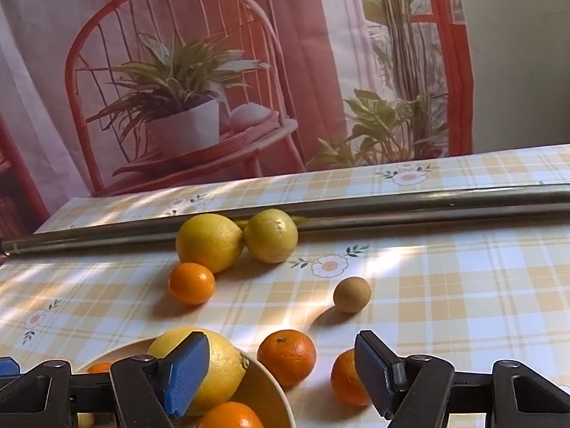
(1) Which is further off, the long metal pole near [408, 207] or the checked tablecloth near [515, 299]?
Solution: The long metal pole is more distant.
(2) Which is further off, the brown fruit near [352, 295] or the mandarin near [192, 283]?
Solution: The mandarin is more distant.
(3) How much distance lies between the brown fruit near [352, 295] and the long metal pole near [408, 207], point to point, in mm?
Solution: Around 113 mm, point to point.
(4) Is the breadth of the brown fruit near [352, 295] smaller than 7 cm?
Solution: Yes
